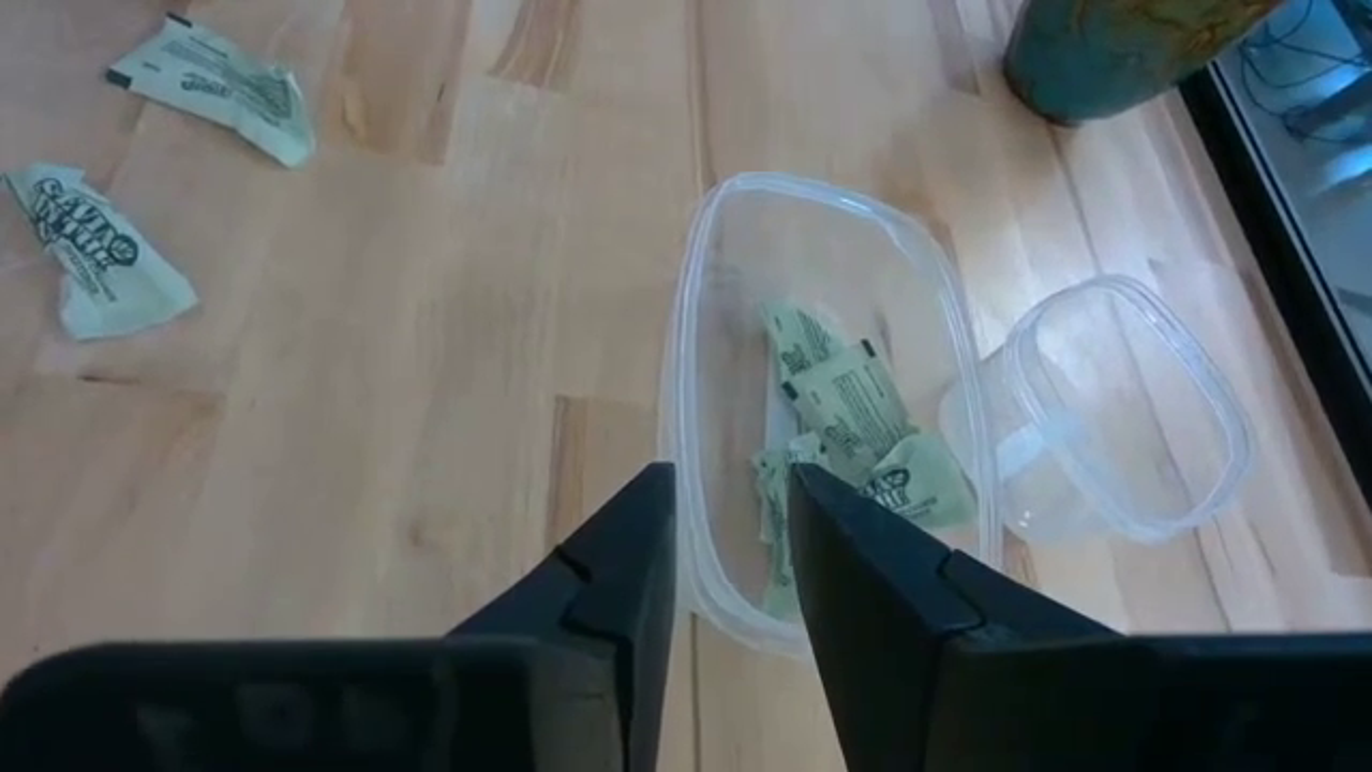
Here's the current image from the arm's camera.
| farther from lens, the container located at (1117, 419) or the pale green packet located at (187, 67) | The container |
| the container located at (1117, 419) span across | 8.2cm |
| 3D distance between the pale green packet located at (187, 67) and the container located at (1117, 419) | 37.5cm |
